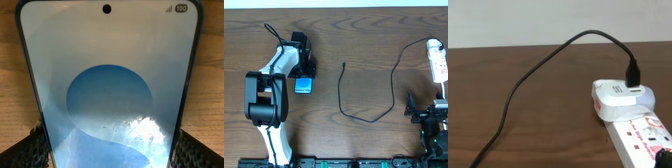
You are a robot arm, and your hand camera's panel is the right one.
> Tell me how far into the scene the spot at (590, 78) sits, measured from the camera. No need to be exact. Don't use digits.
Fifty centimetres.
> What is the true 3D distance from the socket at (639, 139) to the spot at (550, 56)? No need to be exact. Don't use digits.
Twenty-eight centimetres.
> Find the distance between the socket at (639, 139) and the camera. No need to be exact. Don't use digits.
Thirty-two centimetres.
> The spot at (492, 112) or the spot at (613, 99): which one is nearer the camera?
The spot at (613, 99).
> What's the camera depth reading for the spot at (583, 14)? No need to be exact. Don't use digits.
Sixty centimetres.
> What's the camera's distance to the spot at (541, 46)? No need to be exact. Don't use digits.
Sixty-two centimetres.
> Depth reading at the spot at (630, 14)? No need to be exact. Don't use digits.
Sixty-two centimetres.
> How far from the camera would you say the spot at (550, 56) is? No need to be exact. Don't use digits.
Fifty-five centimetres.
